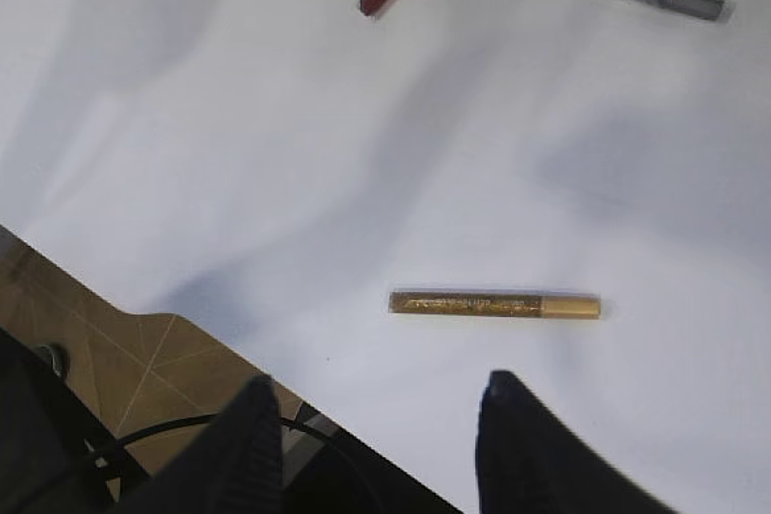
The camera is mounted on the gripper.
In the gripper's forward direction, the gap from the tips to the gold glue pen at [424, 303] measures 26 cm.
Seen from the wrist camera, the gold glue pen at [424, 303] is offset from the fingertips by 4 cm to the right.
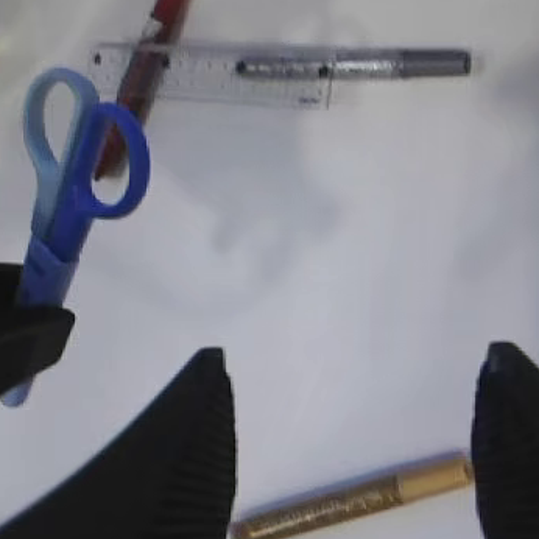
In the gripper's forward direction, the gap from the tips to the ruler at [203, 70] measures 32 cm.
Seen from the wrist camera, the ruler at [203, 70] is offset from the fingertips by 7 cm to the left.
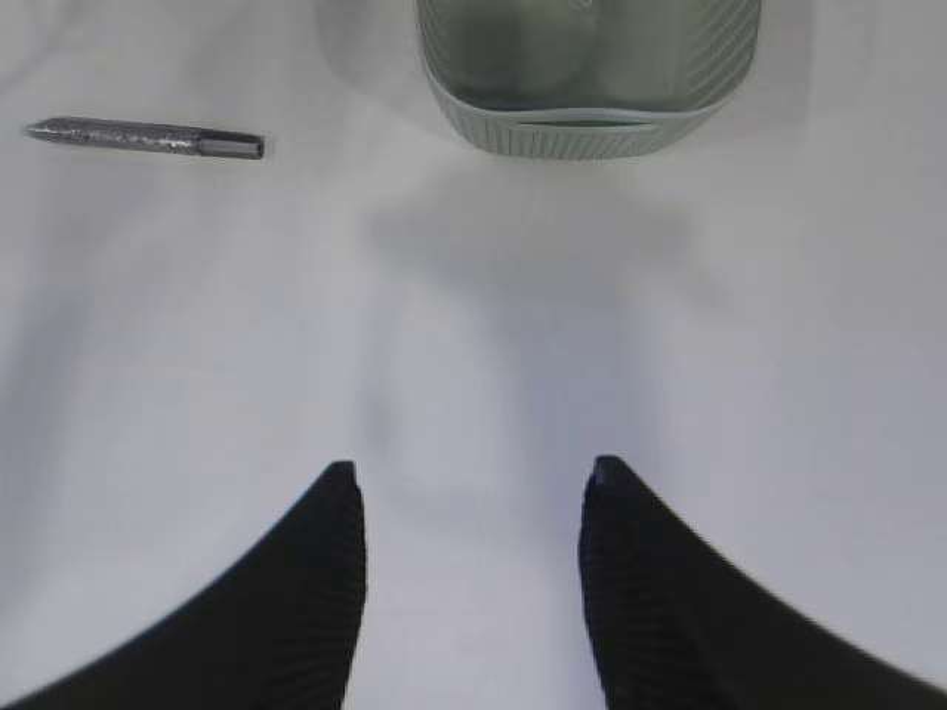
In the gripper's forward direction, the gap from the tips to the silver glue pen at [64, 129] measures 32 cm.
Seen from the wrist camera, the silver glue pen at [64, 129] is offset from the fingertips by 22 cm to the left.
